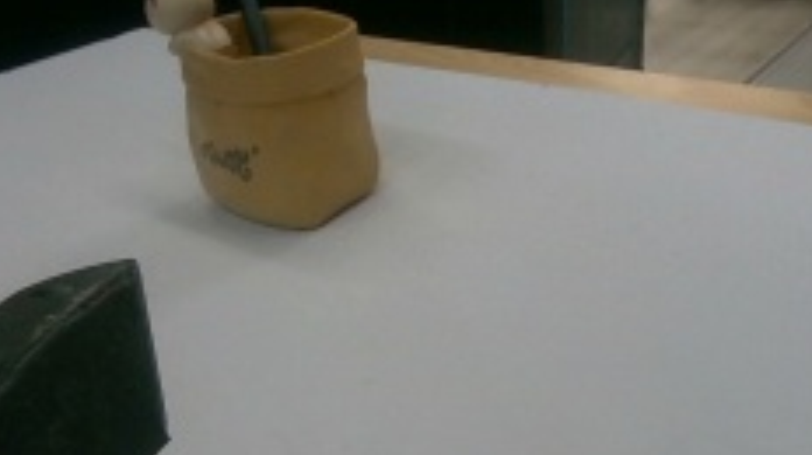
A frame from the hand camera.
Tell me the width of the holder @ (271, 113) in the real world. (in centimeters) about 7.5 cm
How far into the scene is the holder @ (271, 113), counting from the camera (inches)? about 11.9 in
